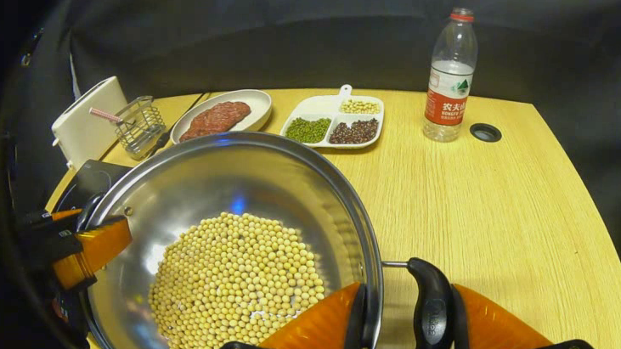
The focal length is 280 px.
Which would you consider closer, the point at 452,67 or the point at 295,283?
the point at 295,283

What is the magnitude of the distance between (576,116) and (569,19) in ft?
0.829

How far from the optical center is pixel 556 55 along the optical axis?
0.317 meters

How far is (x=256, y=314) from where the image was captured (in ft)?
0.612

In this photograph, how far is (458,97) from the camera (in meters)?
0.319

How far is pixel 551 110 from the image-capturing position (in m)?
0.396

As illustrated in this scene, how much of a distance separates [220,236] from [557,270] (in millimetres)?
343

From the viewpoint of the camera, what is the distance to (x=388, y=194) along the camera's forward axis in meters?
0.319

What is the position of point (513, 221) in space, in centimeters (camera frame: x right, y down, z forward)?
(22.4, 6.3, 24.2)

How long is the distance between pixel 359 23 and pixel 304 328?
1.725ft

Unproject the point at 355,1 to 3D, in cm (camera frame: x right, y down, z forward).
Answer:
(5.2, -36.1, 40.8)

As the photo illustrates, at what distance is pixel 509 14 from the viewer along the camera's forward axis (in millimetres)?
311

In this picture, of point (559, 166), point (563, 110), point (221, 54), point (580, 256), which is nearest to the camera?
point (580, 256)

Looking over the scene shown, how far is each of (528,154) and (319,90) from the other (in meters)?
0.436

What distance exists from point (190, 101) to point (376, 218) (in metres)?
0.601

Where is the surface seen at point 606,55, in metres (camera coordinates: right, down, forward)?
(0.547, -0.291, 0.244)

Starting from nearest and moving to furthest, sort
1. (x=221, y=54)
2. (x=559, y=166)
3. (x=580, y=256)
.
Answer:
(x=580, y=256)
(x=559, y=166)
(x=221, y=54)

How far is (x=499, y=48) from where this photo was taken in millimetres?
369

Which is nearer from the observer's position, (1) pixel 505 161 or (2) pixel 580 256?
(2) pixel 580 256

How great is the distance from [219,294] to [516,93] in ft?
2.021

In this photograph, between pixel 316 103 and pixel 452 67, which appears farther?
pixel 316 103

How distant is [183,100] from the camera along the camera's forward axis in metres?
0.670

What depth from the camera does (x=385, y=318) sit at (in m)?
0.204
